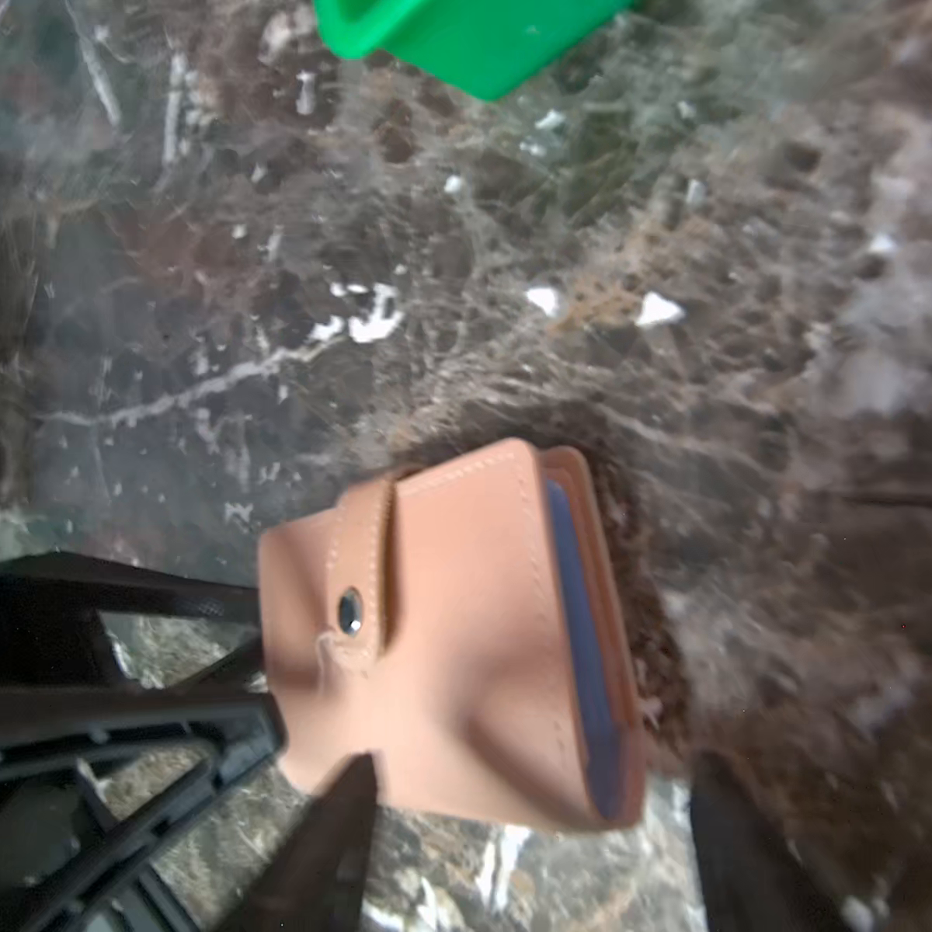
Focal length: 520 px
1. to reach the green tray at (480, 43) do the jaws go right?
no
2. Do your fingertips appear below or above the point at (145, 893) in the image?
above
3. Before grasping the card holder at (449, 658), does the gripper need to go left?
yes
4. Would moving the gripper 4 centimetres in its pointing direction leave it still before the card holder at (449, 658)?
no
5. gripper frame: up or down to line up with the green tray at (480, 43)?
up
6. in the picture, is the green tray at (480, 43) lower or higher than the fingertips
higher
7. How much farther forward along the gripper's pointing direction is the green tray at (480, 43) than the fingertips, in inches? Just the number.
2.7
